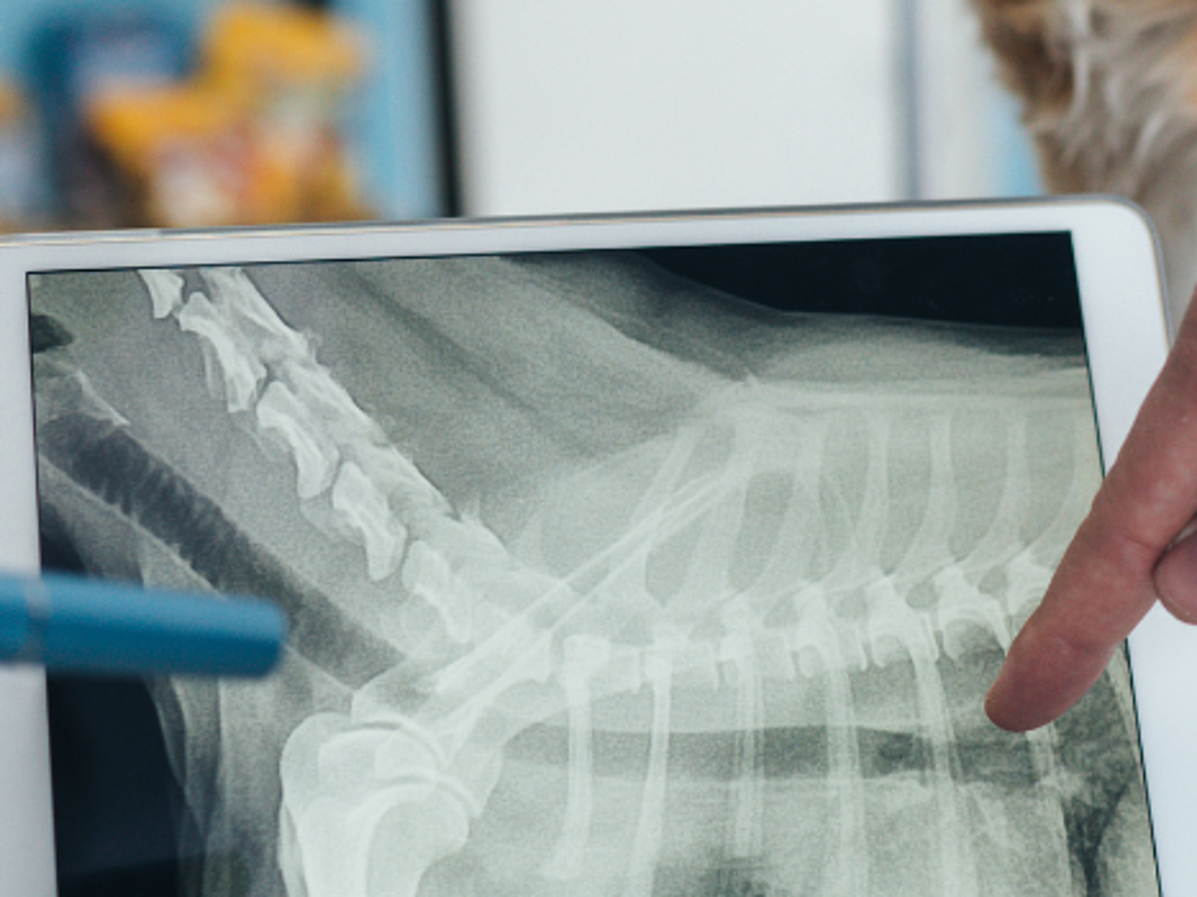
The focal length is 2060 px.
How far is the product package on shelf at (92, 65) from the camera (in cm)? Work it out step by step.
Edges: (107, 10), (107, 227)
True span ≈ 22.9 cm
Span in the image = 227 - 10 = 217 px
Depth = focal length · true span / span in the image = 2060 · 22.9 / 217 = 217.4 cm
